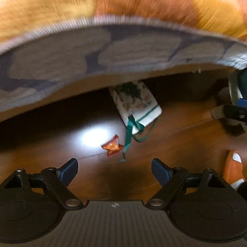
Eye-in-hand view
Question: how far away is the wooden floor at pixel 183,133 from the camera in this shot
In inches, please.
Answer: 18.2 in

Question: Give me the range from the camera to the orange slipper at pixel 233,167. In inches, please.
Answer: 16.4 in

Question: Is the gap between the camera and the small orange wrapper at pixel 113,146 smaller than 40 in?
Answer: Yes

